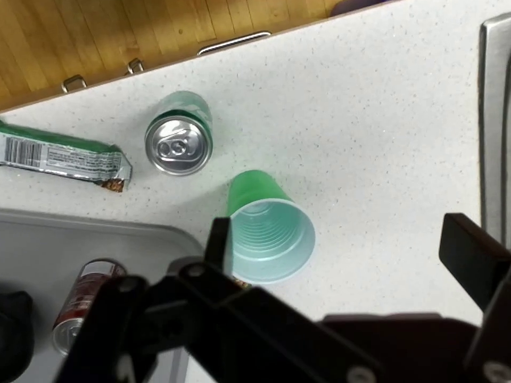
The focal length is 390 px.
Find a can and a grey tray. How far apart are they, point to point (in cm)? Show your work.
Can: pixel (102, 269), depth ≈ 44.7 cm
Grey tray: pixel (19, 250), depth ≈ 44.5 cm
Gap in the image plane ≈ 9.6 cm
Depth gap = 44.7 - 44.5 = 0.2 cm
Distance = sqrt(gap in the image plane^2 + depth gap^2) = sqrt(9.6^2 + 0.2^2) = 9.6 cm
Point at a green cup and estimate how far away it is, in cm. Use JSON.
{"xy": [273, 227], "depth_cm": 43.8}
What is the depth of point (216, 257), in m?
0.125
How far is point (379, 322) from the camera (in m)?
0.092
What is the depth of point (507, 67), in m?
0.449
